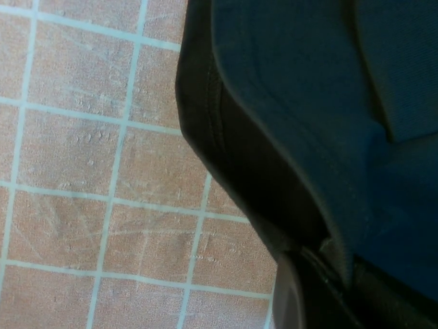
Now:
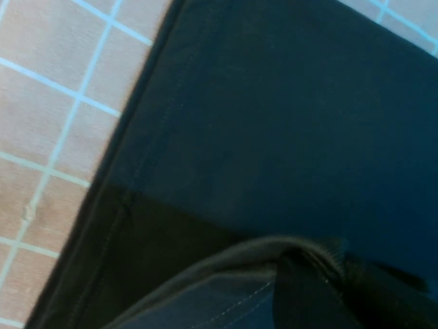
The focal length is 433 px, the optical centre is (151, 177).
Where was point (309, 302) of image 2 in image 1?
on the gripper
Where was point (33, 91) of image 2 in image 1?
out of view
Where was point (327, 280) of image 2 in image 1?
on the gripper
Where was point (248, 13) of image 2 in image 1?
out of view
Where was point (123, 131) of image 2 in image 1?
out of view
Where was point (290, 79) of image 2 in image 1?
out of view
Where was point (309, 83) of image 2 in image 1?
out of view
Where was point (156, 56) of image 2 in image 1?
out of view
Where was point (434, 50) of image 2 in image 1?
out of view
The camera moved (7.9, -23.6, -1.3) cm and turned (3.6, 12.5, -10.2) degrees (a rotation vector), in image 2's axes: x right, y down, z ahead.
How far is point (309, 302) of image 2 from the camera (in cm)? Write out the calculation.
In image 1: it moves with the camera, so can't triangulate
Estimated depth: about 9.1 cm
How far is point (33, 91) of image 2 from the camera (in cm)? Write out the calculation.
In image 1: out of view, so can't triangulate
Estimated depth: about 20.4 cm
